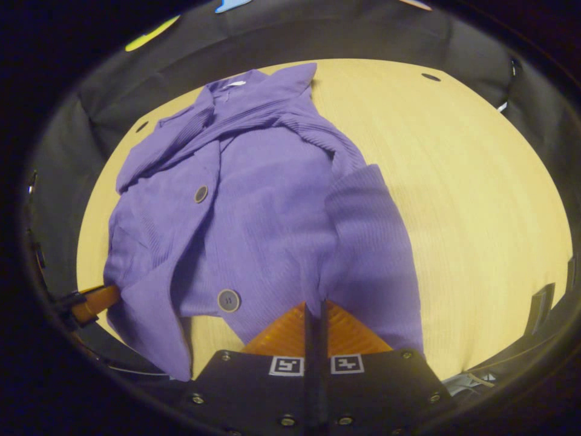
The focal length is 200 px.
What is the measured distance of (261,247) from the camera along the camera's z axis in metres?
0.15

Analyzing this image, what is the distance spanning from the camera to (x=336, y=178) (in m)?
0.15

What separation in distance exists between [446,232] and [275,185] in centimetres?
16.0

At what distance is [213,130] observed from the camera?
0.23 m

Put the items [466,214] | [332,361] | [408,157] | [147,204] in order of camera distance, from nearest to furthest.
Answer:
1. [332,361]
2. [466,214]
3. [408,157]
4. [147,204]

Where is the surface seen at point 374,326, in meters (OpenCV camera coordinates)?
(0.055, 0.085, 0.104)

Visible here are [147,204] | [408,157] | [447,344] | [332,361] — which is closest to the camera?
[332,361]

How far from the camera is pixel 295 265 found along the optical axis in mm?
139

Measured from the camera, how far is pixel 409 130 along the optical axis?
0.19 metres

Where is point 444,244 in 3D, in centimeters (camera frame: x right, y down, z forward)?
(12.7, 2.4, 12.3)

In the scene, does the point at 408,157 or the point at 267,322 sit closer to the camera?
the point at 267,322

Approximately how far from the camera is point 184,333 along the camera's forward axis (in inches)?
5.65

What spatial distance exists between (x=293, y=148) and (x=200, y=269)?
158 mm

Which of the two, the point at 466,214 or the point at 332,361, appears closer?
the point at 332,361

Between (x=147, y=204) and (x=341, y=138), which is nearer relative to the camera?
(x=341, y=138)

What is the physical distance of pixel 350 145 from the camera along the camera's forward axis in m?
0.16

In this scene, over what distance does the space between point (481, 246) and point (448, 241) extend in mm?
41

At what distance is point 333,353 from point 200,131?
30.3cm

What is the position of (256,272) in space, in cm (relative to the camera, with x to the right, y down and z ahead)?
(-2.6, 4.6, 14.2)

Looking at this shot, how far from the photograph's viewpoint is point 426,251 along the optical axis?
126mm

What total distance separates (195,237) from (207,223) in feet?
0.07

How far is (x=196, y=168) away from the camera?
0.21m

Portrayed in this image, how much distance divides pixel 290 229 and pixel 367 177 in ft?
0.24
